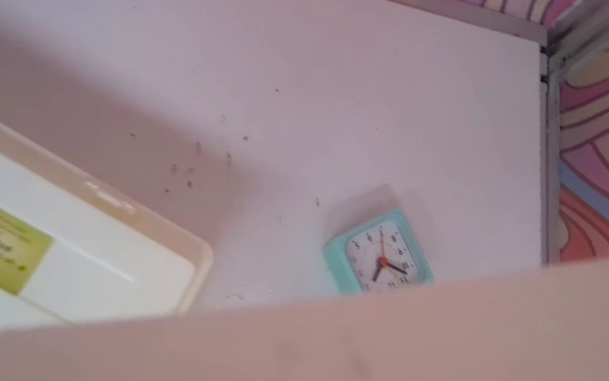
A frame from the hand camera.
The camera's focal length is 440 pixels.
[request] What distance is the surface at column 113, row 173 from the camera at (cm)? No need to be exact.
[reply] Around 32 cm.
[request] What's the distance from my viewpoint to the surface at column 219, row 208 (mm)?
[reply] Around 334 mm.
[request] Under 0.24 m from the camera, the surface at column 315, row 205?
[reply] No.
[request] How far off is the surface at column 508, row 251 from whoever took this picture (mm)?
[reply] Around 385 mm.
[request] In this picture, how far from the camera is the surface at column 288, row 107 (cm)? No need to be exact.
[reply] Around 37 cm.
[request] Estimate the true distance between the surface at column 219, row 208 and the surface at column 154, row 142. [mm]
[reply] Around 66 mm.
